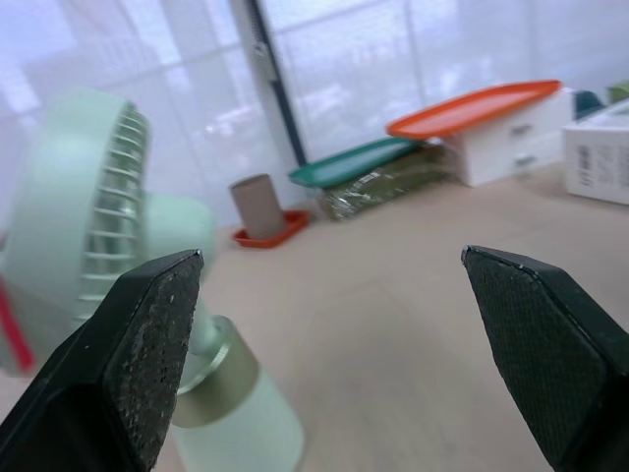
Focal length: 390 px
<question>Which is the closer of the two, the spot at pixel 321,164 or the fan at pixel 94,227?</question>
<answer>The fan at pixel 94,227.</answer>
<question>Which is the closer of the two, the spot at pixel 441,180 or the spot at pixel 340,94?</question>
<answer>The spot at pixel 441,180.</answer>
<question>Which is the closer of the two, the spot at pixel 330,101 or the spot at pixel 315,443?</question>
<answer>The spot at pixel 315,443.</answer>
<question>I need the actual distance from the fan at pixel 94,227 to the spot at pixel 340,94, not the on-screen one.</question>
<answer>78.6 cm.</answer>
